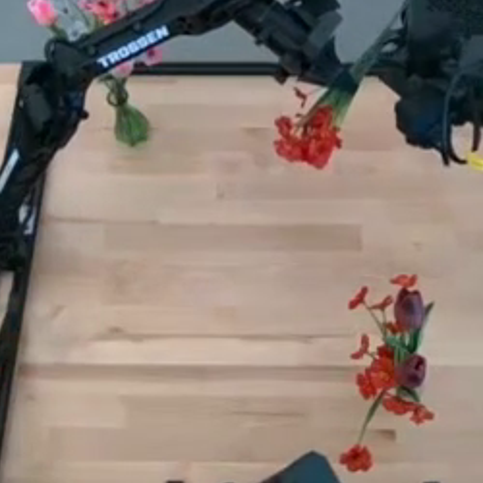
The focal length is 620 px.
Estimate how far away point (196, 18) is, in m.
0.732
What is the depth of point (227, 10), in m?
0.740
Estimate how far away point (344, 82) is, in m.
0.818
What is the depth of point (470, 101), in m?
0.715
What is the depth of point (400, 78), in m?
0.822
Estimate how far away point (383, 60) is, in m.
0.800
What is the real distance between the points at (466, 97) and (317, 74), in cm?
18.9
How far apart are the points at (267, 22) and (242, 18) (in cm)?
3.3
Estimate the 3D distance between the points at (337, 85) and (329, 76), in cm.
1.9
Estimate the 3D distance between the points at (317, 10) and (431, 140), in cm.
22.4
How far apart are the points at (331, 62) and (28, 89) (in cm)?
38.8
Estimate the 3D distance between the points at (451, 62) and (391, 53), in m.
0.080
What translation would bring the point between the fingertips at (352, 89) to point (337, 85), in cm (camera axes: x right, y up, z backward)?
-2.2, 0.4, 1.2
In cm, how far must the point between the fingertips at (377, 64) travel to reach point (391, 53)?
3.1
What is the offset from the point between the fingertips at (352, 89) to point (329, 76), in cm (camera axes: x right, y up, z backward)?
-3.3, 1.5, 2.3
